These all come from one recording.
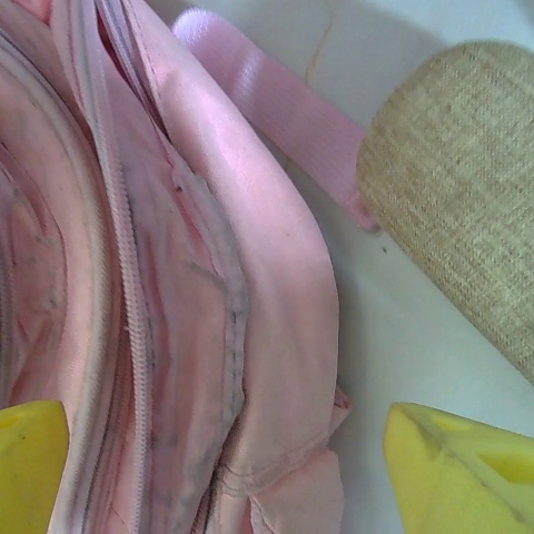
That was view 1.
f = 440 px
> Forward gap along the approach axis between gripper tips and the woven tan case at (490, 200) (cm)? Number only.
3.9
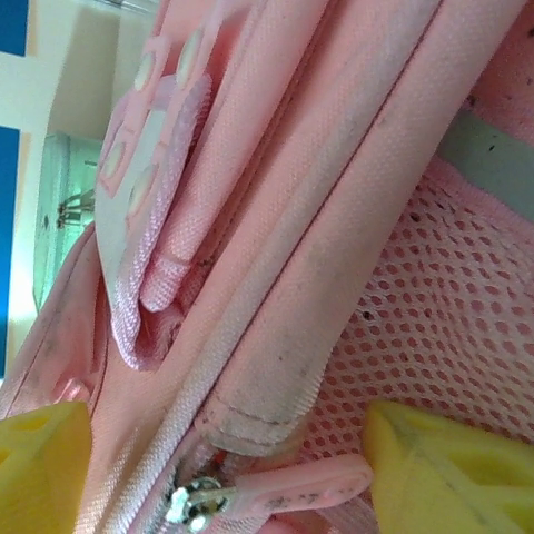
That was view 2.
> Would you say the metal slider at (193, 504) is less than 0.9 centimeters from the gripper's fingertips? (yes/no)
No
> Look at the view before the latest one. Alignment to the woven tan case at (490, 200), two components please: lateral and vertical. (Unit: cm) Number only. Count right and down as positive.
6.7, -3.8
